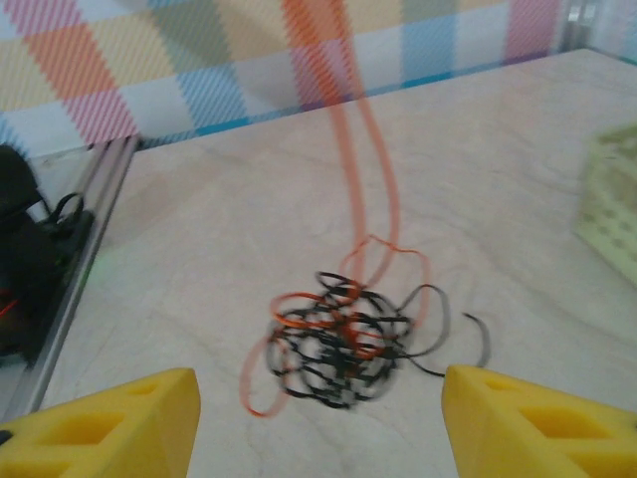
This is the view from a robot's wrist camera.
Euclidean distance to the green basket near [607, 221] from fingertips (millimetres): 276
